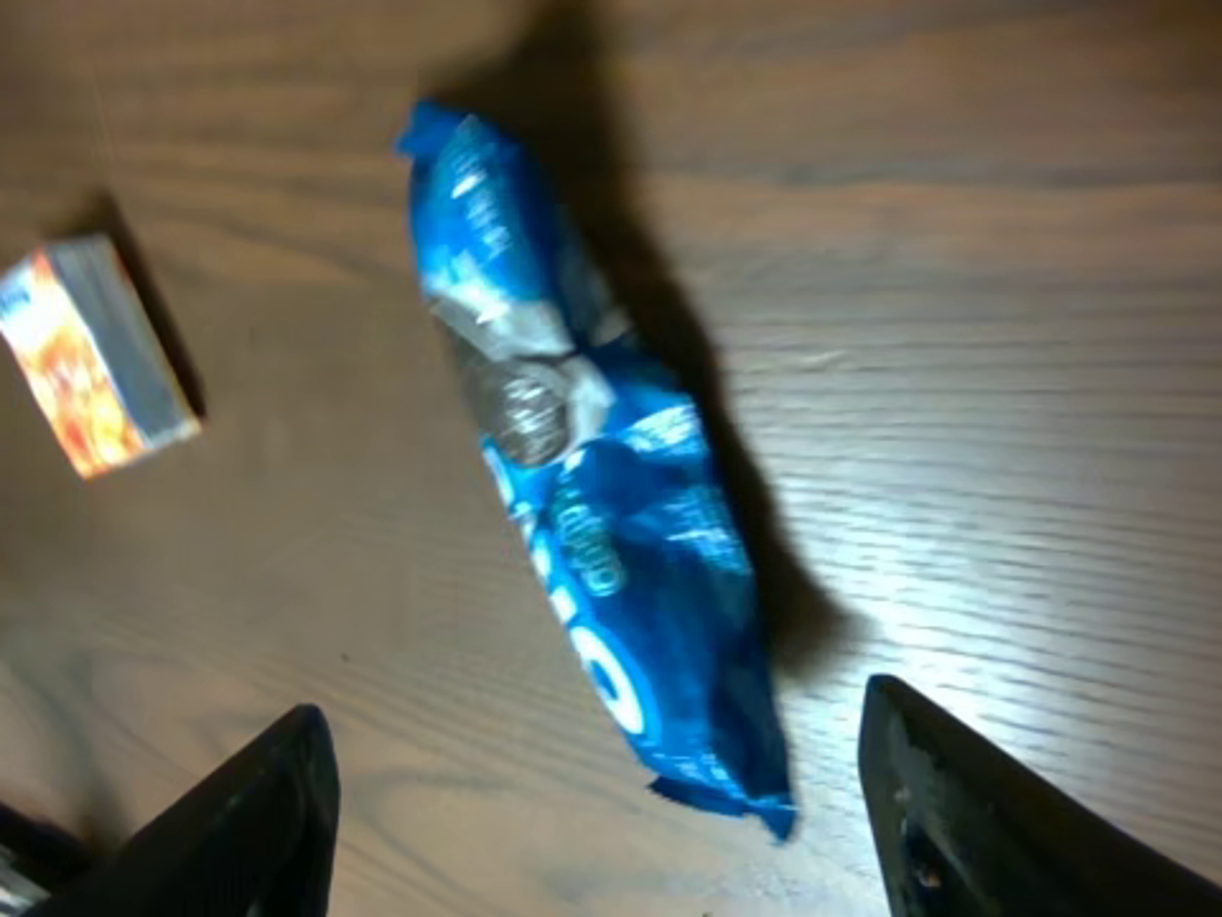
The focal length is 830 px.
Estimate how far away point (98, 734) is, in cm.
46.6
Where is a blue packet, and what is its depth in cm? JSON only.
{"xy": [594, 447], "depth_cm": 18.6}
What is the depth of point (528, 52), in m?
0.189
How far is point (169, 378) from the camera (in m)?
0.294
